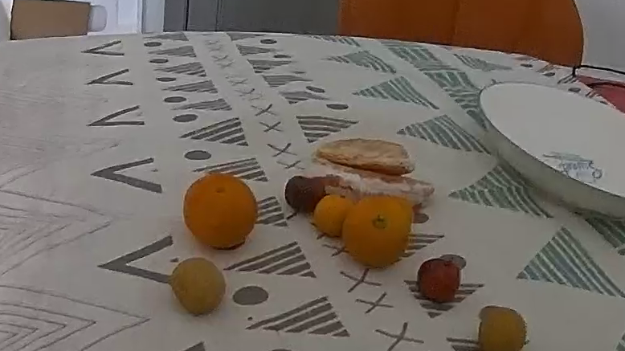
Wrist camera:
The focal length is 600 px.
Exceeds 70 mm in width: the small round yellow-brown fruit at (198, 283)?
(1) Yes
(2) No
(2) No
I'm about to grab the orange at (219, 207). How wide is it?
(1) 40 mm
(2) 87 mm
(1) 40 mm
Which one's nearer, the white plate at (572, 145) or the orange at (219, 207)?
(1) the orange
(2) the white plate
(1) the orange
